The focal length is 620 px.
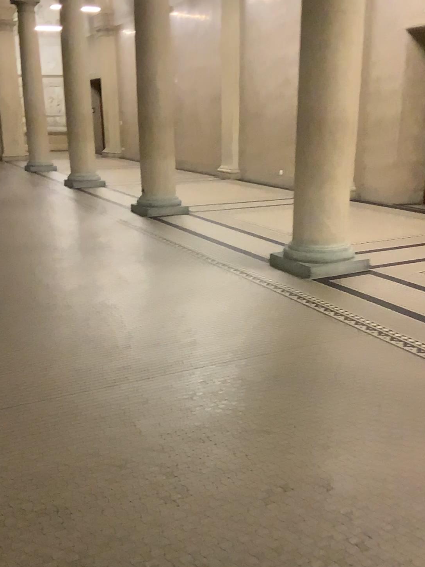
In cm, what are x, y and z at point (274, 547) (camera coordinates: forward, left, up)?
(220, -22, -95)

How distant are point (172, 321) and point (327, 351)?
3.84ft

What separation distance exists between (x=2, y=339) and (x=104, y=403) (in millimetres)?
1244

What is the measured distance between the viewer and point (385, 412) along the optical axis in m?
3.20

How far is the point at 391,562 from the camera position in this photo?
83.2 inches

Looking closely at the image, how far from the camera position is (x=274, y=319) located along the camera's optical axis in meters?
4.63

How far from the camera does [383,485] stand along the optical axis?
8.40ft

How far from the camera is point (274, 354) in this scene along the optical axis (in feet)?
13.1

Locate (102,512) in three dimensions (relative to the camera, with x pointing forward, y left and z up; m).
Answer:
(2.39, 0.43, -0.89)

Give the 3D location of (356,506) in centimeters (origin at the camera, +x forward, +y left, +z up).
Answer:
(242, -57, -88)

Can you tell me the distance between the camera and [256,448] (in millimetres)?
2866

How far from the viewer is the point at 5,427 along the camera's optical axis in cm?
305

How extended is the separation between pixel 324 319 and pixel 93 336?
171 cm

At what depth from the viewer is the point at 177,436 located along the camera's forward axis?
2974 millimetres

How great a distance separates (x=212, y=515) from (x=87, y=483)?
572 millimetres

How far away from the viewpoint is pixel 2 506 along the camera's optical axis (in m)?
2.43
